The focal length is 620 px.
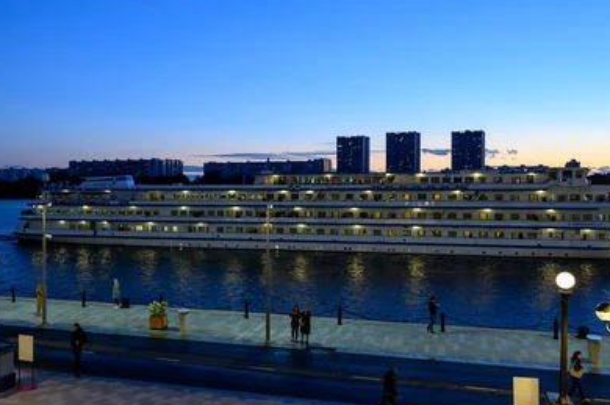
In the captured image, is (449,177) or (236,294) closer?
(236,294)

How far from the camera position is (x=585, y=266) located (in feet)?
199

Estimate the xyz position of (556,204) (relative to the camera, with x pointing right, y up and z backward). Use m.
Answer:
(26.07, -0.18, -67.31)

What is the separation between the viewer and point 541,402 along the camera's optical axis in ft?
53.1

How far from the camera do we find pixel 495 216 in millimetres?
70014

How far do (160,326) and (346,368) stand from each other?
8362 mm

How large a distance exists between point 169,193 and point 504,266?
1614 inches

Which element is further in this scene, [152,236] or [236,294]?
[152,236]

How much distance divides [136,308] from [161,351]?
28.9 feet

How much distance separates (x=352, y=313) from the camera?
37272 mm

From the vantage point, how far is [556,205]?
67.4 m

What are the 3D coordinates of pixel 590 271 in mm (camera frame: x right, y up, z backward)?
(25124, -6114, -57315)

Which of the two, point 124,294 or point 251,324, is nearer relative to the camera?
point 251,324

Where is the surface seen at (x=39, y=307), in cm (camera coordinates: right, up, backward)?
(-1182, -469, -2663)

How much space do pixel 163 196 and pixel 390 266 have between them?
32909 millimetres

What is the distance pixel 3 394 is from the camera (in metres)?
14.6

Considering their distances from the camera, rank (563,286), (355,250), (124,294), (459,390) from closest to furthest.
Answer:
(563,286) < (459,390) < (124,294) < (355,250)

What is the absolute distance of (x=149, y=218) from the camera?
77.4m

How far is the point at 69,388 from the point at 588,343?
15.9 m

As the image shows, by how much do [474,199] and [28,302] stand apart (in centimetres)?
5250

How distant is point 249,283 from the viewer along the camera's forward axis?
4909 cm

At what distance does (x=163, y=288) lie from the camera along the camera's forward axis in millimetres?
46527

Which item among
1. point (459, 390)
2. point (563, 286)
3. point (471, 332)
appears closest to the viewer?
point (563, 286)
